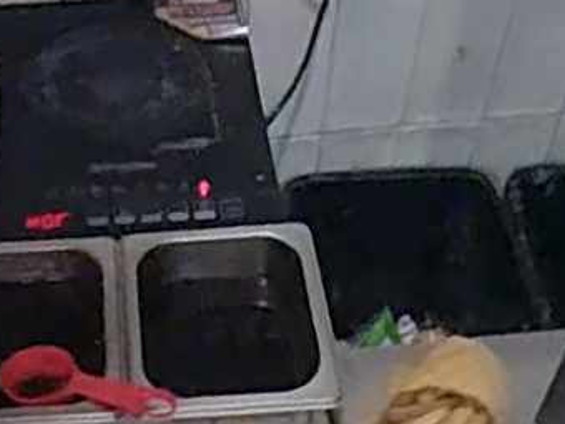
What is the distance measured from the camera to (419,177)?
1402 mm

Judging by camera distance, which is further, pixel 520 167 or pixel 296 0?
pixel 520 167

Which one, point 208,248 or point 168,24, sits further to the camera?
point 168,24

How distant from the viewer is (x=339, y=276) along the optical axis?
4.709 feet

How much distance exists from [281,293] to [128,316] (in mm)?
171

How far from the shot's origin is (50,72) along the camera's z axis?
1.04 meters

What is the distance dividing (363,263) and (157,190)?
57.0 centimetres

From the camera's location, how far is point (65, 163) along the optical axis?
955 mm

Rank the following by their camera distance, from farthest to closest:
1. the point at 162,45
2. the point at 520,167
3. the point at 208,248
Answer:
1. the point at 520,167
2. the point at 162,45
3. the point at 208,248

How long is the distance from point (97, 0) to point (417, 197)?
52.9cm

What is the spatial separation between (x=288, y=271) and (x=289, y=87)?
0.37 m

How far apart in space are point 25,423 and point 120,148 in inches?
11.82

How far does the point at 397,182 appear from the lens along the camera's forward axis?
1.41 m

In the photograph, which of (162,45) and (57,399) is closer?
(57,399)

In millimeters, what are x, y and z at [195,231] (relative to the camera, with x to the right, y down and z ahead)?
(-75, 17, 889)

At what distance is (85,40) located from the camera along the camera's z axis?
42.33 inches

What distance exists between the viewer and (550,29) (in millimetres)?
1267

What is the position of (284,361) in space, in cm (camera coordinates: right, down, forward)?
(0.1, 13.9, 98.2)

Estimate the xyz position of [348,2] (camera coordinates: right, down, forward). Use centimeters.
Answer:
(7.1, -23.4, 116.8)

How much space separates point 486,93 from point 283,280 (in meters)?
0.52

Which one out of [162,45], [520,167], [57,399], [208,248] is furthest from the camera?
[520,167]

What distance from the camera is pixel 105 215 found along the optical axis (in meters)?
0.89

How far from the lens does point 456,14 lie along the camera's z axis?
1228 millimetres
